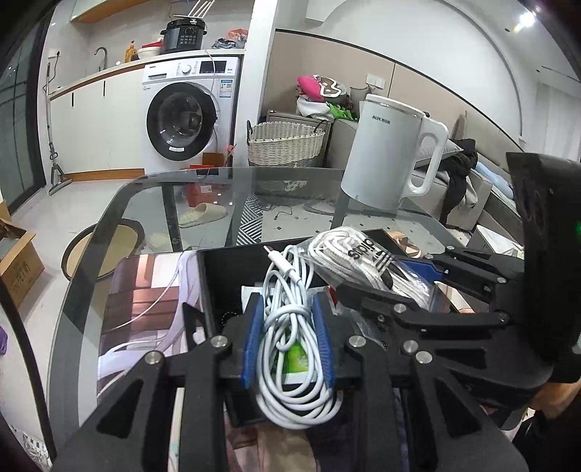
At what distance from the camera does the spot at pixel [236, 100] appear? Measure in centimetres.
=> 109.1 centimetres or so.
18 centimetres — is the spot at pixel [316, 337] closer than that to the camera? Return a boolean.
=> True
Work out how far the spot at pixel [371, 363] is from the camera's viewpoint. Measure in centimetres.
=> That's 6.4 centimetres.
Which of the spot at pixel [155, 88] or the spot at pixel [313, 409] is the shorter distance from the camera?
=> the spot at pixel [313, 409]
